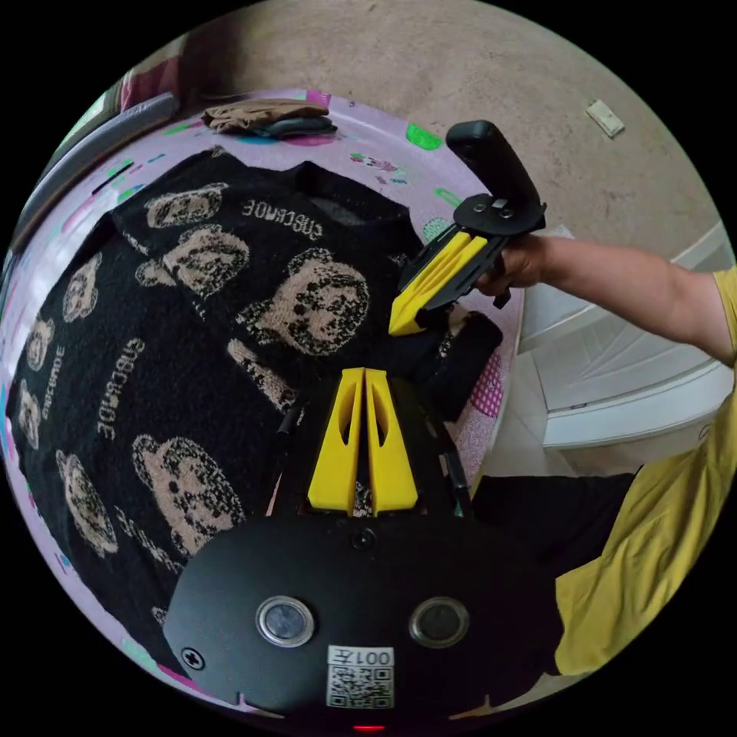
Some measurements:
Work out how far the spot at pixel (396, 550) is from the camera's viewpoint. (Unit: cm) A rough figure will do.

The spot at pixel (396, 550) sits about 4 cm away.

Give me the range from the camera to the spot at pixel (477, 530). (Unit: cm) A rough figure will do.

Looks like 5 cm.

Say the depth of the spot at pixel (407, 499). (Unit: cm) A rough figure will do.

6 cm.

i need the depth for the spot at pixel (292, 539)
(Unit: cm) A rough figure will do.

It's about 4 cm away.

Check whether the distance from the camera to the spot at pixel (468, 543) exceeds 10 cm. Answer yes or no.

No

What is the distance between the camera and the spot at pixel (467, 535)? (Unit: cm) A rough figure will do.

It's roughly 5 cm from the lens.

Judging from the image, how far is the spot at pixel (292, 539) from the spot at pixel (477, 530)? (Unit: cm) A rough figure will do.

The distance is about 5 cm.

